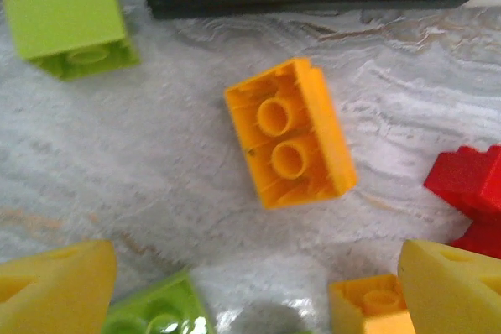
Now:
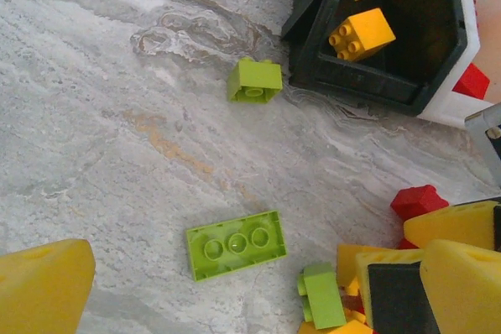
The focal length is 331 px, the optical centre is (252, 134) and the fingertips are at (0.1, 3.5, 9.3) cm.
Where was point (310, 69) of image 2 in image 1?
out of view
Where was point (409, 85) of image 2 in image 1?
out of view
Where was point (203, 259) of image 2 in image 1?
out of view
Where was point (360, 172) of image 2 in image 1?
[357, 142]
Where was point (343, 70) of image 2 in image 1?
out of view
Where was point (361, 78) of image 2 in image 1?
out of view
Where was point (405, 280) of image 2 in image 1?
out of view
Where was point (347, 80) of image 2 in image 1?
out of view
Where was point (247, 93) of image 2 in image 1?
[76, 61]
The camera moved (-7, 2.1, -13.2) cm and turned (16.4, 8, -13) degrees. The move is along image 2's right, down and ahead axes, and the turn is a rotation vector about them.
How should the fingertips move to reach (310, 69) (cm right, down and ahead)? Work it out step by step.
Same point in image 1: out of view, so can't triangulate
Depth by eye ≈ 23.5 cm
Right of the camera = (x - centre x) · depth / focal length = (310 - 252) · 23.5 / 331 = 4.1 cm
Down from the camera = (y - centre y) · depth / focal length = (69 - 134) · 23.5 / 331 = -4.6 cm
Offset = (right, down, depth) - fingertips = (4.1, -4.6, 23.5) - (0.1, 3.5, 9.3) = (4.0, -8.1, 14.2) cm
Is that point where the fingertips would close? no
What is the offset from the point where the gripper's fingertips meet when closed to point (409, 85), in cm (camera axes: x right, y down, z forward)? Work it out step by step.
Same point in image 1: out of view, so can't triangulate
Depth by eye ≈ 26.0 cm
Right of the camera = (x - centre x) · depth / focal length = (409 - 252) · 26.0 / 331 = 12.3 cm
Down from the camera = (y - centre y) · depth / focal length = (85 - 134) · 26.0 / 331 = -3.8 cm
Offset = (right, down, depth) - fingertips = (12.3, -3.8, 26.0) - (0.1, 3.5, 9.3) = (12.2, -7.3, 16.7) cm
Is that point where the fingertips would close? no
